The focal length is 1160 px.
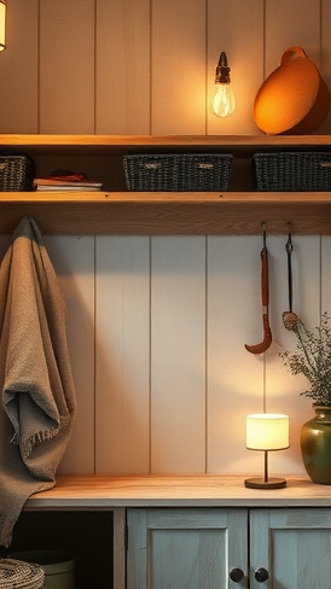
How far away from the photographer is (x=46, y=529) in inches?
152

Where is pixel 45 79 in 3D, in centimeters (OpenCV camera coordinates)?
(-39, -71, 383)

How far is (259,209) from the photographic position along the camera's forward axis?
3.77 meters

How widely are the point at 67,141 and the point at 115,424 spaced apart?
3.08 feet

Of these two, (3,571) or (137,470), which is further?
(137,470)

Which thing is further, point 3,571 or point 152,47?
point 152,47

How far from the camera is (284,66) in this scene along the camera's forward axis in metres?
3.65

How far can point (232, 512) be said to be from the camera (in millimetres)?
3444

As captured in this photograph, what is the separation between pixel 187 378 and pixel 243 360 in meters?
0.19

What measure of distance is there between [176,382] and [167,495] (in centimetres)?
49

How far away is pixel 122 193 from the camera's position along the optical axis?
3552 mm

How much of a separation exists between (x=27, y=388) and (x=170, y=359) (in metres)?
0.56

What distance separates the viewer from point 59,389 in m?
3.64

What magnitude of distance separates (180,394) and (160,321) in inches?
9.7

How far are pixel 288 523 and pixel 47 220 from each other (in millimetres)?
1236

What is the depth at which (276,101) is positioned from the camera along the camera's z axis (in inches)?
142

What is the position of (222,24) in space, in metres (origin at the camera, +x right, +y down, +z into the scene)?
(0.19, -0.89, 3.83)

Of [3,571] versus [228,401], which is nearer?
[3,571]

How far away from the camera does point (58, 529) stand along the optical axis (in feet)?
12.7

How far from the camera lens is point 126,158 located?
3.57m

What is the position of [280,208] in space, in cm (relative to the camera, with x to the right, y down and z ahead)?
(38, -28, 377)
